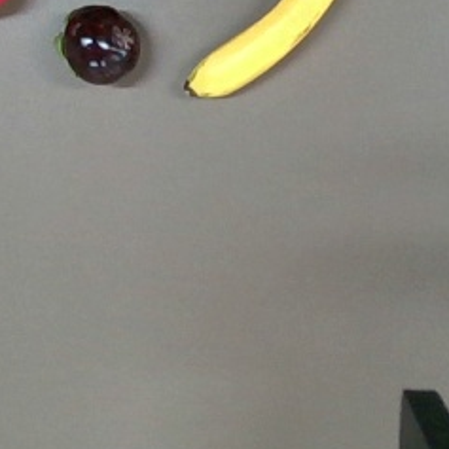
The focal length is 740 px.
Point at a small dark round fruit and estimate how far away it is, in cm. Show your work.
Position in the image: (99, 42)
Endpoints: (70, 15), (127, 72)
Apparent size = √((127 − 70)² + (72 − 15)²) = 81 px
Real size ≈ 6.1 cm
Distance = focal length × real size / apparent size = 740 × 6.1 / 81 = 55.7 cm
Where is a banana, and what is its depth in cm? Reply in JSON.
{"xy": [247, 57], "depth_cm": 56.4}
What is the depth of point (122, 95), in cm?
60.6
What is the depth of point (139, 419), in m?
0.643
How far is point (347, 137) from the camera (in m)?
0.603
